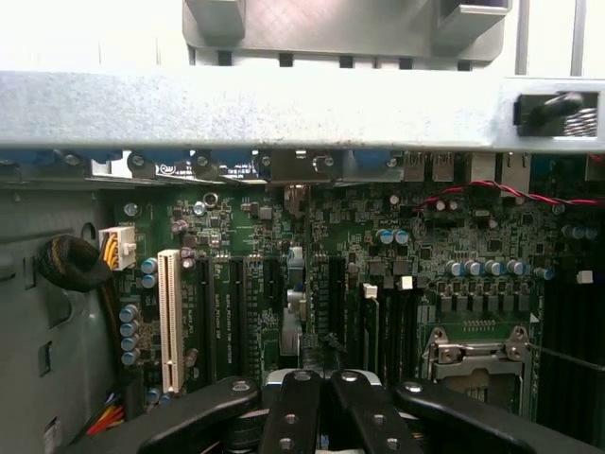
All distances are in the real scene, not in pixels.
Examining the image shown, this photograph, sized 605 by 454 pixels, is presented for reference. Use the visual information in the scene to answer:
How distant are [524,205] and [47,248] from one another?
0.269 meters

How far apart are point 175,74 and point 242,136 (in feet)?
0.060

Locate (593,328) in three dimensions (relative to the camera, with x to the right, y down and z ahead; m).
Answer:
(0.194, 0.065, 0.245)

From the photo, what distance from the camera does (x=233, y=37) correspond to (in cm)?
23.2

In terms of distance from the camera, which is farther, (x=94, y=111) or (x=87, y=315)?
(x=87, y=315)

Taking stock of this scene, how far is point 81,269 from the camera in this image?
17.7 cm

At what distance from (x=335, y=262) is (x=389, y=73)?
0.161 meters

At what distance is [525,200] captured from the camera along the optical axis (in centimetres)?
23.8

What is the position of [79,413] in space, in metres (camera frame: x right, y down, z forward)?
(-0.120, 0.099, 0.199)

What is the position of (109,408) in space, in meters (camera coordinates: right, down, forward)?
(-0.108, 0.099, 0.207)

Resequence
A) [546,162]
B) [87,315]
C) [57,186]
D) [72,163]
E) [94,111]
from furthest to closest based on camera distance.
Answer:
[546,162]
[87,315]
[57,186]
[72,163]
[94,111]

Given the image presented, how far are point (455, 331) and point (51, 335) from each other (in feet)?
0.758

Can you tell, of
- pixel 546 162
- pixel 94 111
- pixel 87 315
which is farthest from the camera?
pixel 546 162

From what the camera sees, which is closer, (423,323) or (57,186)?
(57,186)

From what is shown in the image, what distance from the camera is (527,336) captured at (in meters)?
0.246

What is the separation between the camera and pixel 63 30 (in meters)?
0.228

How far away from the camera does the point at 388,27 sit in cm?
24.1

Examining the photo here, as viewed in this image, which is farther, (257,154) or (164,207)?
(164,207)

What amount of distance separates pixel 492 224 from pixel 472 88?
0.556 feet

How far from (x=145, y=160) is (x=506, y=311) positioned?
23.6 centimetres

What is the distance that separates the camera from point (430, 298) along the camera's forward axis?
24.1 centimetres

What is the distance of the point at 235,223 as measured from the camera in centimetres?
23.1

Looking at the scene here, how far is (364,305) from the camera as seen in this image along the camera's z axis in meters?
0.228
